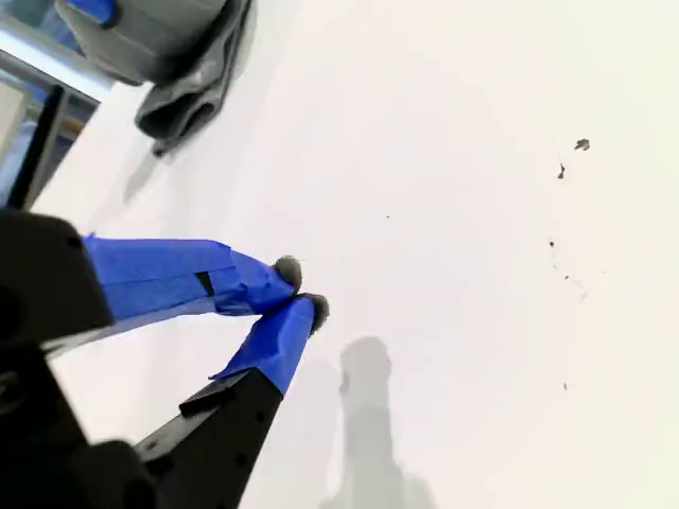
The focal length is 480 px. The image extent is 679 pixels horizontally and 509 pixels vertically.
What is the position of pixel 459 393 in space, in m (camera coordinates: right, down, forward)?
(0.032, 0.039, 0.134)

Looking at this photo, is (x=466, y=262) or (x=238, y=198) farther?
(x=238, y=198)

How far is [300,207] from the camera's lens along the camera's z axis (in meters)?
0.23

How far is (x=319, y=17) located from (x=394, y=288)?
189 mm

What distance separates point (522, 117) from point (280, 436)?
0.458ft

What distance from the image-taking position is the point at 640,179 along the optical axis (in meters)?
0.12

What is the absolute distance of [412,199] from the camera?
173mm

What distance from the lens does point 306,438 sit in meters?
0.17

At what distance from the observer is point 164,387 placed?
25.7 cm

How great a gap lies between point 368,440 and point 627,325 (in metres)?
0.08

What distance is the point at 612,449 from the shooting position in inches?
4.11

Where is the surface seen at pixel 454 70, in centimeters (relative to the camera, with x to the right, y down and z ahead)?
(4.2, -6.9, 18.1)

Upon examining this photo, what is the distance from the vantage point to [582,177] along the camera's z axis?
0.426ft

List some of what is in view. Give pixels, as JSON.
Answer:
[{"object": "towel", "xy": [196, 89]}]

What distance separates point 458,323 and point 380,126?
0.10 meters

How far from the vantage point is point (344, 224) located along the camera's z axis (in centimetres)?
19.6

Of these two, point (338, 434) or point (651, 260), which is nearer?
point (651, 260)

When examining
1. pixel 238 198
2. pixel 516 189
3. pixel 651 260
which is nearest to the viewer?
pixel 651 260
